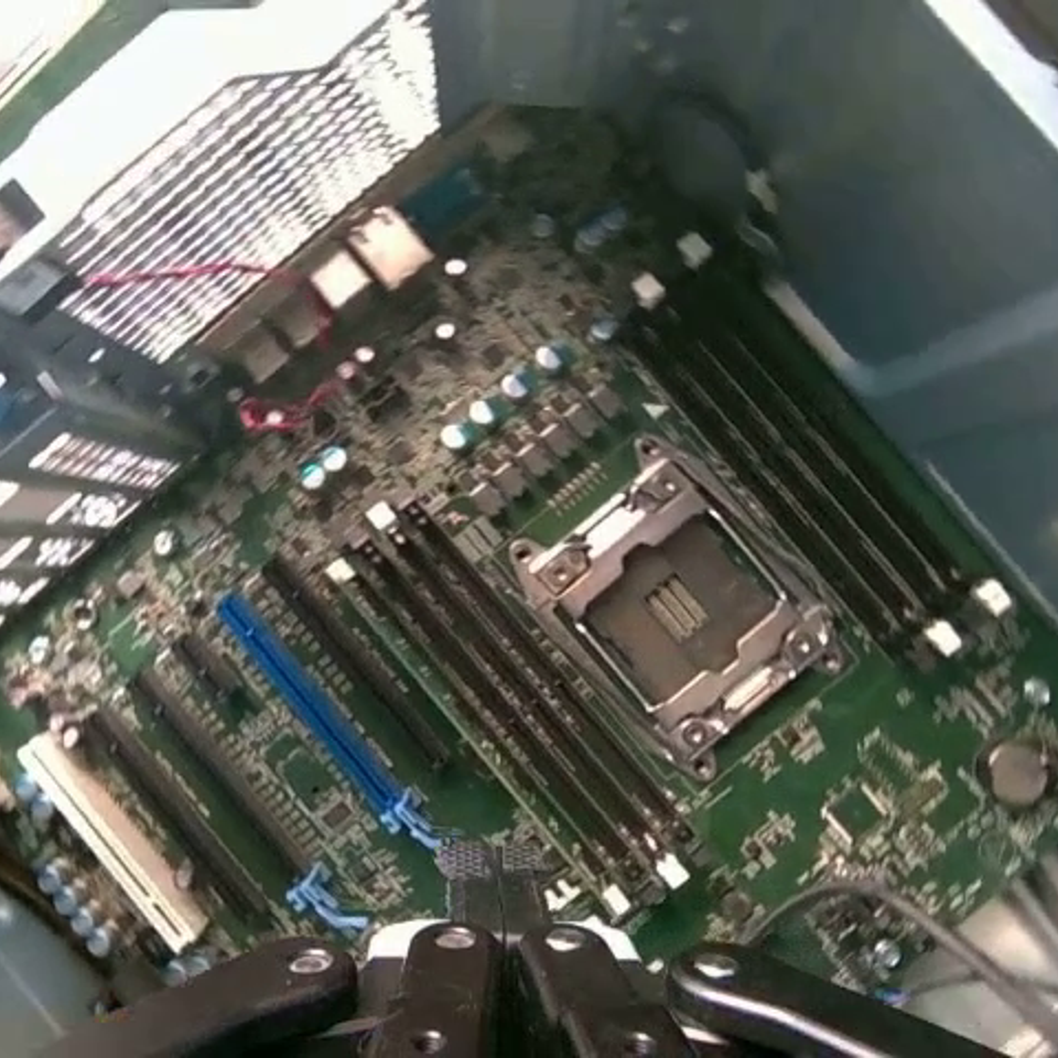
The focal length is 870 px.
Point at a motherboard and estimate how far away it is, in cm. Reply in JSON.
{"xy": [552, 563], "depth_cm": 29.1}
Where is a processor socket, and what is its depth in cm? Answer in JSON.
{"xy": [684, 600], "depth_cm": 29.4}
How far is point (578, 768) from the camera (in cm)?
29.2
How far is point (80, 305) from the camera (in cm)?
20.7
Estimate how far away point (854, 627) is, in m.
0.292
